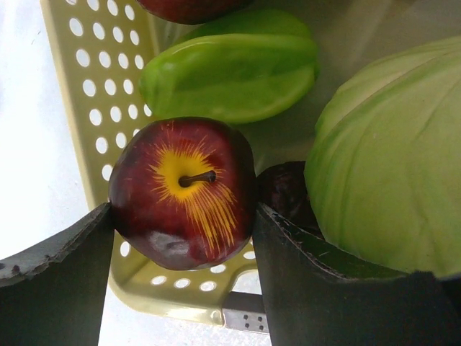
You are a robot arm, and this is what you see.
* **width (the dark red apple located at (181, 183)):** 6 cm
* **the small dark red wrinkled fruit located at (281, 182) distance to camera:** 16 cm
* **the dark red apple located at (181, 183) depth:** 13 cm
